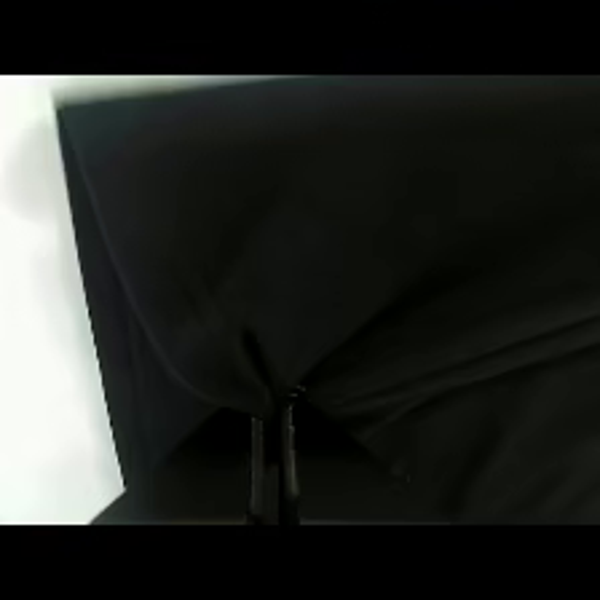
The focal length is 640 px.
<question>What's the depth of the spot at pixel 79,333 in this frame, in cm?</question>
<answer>20.9 cm</answer>
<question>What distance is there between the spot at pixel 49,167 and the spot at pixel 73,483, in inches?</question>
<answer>4.6 in</answer>
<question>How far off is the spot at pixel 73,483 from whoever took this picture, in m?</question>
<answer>0.235 m</answer>
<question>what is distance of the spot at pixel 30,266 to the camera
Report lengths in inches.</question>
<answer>7.7 in</answer>
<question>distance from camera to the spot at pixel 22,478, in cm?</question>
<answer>22.2 cm</answer>
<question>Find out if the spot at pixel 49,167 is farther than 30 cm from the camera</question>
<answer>no</answer>
